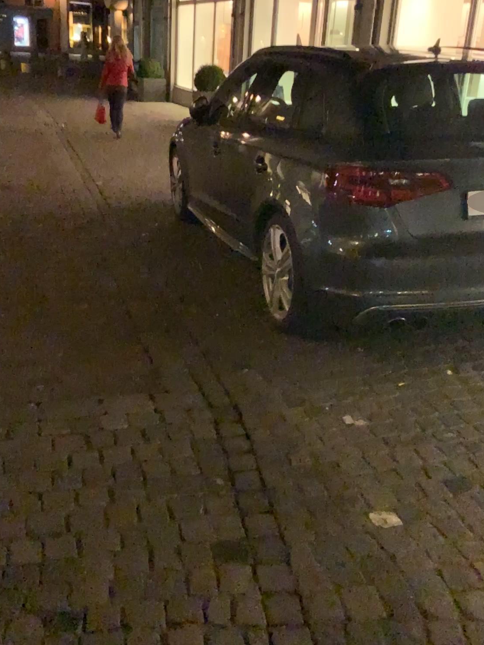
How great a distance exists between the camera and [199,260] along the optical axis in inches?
189

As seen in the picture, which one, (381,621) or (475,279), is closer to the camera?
(381,621)

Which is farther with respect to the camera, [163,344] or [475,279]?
[163,344]

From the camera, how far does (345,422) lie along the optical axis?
2730mm

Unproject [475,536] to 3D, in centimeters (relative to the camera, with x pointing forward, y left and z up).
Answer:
(210, -71, -65)

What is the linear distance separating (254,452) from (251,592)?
71 centimetres

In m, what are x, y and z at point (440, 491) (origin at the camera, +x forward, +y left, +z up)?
(2.31, -0.66, -0.56)

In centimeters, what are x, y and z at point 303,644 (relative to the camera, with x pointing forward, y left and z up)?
(171, -15, -79)

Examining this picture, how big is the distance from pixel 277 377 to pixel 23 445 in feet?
3.75

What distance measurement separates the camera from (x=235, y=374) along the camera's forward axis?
3101 millimetres

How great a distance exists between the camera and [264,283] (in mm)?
3793

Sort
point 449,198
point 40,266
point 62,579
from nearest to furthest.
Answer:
point 62,579
point 449,198
point 40,266

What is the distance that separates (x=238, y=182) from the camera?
413 cm

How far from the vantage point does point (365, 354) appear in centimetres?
333

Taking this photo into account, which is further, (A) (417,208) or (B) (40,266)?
(B) (40,266)

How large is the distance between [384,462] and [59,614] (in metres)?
1.24

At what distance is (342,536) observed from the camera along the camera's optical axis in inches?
82.3

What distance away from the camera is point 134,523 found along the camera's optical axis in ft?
6.89

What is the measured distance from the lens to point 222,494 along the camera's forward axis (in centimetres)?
228

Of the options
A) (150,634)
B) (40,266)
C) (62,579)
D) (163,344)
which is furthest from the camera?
(40,266)

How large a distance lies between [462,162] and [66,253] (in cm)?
284

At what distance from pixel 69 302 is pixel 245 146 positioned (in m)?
1.32

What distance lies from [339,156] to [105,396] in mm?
1446
